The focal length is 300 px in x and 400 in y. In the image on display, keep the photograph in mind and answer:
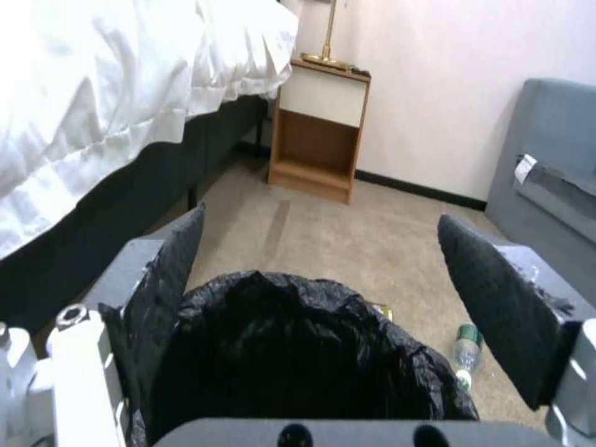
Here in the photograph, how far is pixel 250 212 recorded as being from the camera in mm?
1174

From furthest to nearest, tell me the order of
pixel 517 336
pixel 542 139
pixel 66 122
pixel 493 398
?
pixel 542 139, pixel 493 398, pixel 66 122, pixel 517 336

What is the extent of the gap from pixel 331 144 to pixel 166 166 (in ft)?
3.79

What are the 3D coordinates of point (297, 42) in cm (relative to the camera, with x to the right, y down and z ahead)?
(0.2, -74.1, 164.7)

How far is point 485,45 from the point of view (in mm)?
1559

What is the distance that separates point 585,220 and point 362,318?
3.875ft

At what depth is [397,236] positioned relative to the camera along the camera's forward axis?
50.03 inches

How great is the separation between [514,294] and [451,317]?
0.91 m

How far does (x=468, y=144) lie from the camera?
1.69m

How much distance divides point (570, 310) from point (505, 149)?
1.89 metres

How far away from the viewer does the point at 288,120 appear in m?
1.63

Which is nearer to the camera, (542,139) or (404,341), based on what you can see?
(404,341)

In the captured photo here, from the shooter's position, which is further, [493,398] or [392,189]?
[392,189]

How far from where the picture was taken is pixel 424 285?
1.00 m

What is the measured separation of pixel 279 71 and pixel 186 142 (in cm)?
51.7

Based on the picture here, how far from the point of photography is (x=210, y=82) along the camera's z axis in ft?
1.98

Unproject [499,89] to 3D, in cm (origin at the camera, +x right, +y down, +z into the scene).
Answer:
(108.1, -53.6, 159.9)

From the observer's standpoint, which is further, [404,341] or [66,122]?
[404,341]

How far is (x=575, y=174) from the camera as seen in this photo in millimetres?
1232

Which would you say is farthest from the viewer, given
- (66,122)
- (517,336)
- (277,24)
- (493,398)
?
(277,24)

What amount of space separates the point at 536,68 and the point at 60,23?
2.00 metres

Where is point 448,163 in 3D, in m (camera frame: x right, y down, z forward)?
(0.868, -0.258, 1.725)

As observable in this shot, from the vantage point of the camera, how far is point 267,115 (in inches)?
68.07
